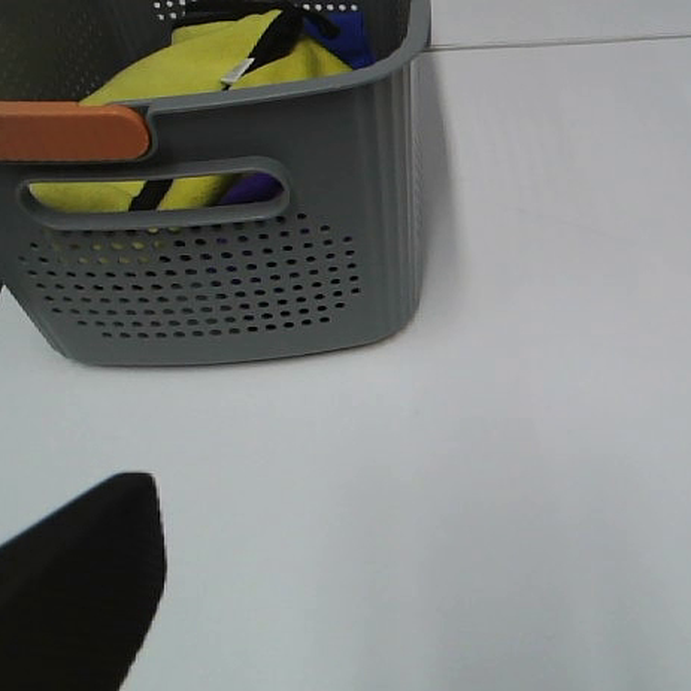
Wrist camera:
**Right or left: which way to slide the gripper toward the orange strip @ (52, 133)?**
left

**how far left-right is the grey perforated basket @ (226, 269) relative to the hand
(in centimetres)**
10.4 cm left

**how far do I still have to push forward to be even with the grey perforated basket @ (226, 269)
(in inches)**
9.8 in

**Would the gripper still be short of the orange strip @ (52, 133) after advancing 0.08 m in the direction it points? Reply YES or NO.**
YES

